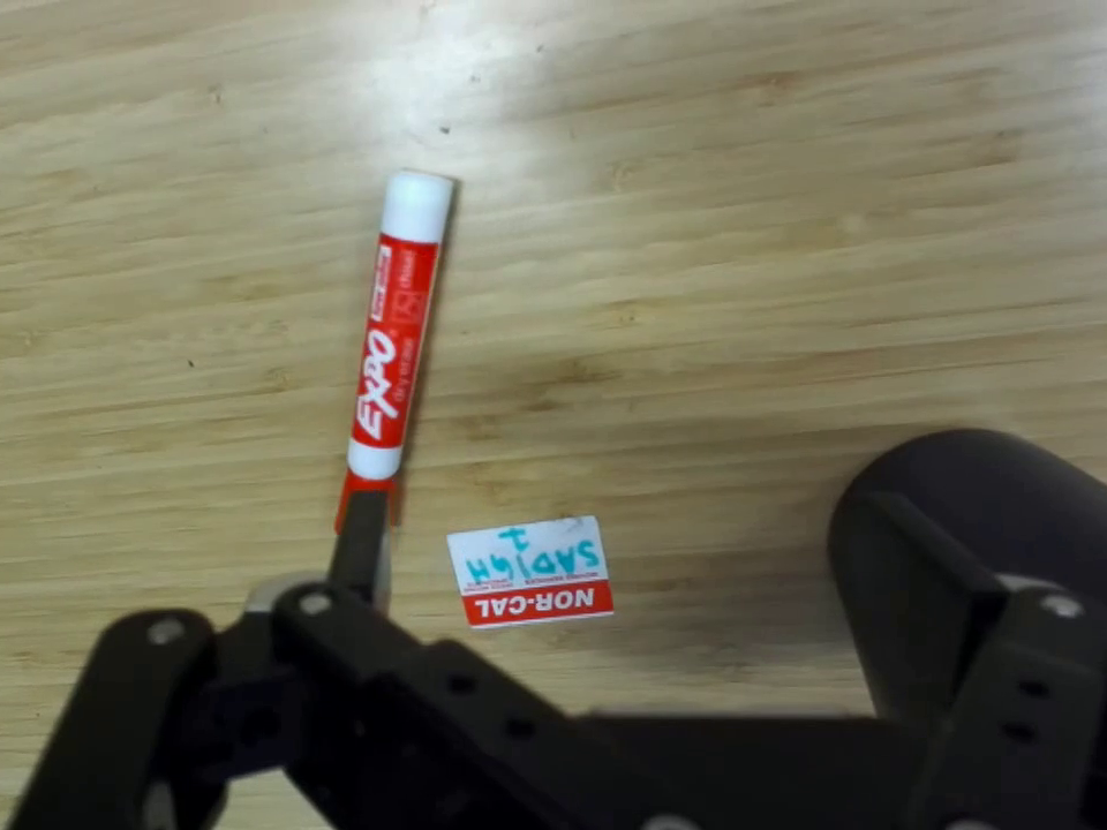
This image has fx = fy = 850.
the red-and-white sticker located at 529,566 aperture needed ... 5.1 cm.
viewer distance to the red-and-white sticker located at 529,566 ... 28.6 cm.
